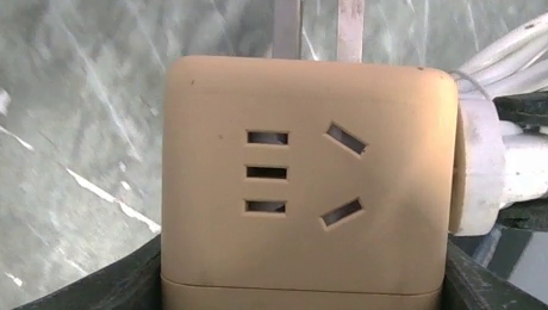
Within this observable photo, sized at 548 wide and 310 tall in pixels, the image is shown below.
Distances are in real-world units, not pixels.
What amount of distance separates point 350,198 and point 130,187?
0.574ft

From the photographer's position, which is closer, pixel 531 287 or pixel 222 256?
pixel 222 256

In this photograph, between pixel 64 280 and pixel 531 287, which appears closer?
pixel 64 280

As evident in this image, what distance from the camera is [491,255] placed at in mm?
394

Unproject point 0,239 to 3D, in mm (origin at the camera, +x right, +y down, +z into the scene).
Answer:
(-111, 35, 223)

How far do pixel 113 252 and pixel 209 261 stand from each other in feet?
0.547

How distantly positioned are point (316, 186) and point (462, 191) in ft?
0.108

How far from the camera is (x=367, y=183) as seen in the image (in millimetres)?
89

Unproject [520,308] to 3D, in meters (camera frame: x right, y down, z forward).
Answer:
(0.041, 0.025, 0.080)

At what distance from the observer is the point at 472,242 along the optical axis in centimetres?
38.2

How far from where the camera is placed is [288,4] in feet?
0.356

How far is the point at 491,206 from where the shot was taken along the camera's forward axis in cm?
10.4

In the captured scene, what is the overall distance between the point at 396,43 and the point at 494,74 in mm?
189

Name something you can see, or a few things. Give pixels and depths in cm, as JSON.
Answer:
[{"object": "tan cube socket", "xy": [304, 178], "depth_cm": 9.0}]

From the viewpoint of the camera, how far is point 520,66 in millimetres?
129

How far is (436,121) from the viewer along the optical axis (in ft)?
0.289

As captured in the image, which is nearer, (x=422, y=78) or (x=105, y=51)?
(x=422, y=78)

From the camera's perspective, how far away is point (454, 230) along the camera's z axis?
0.355 feet
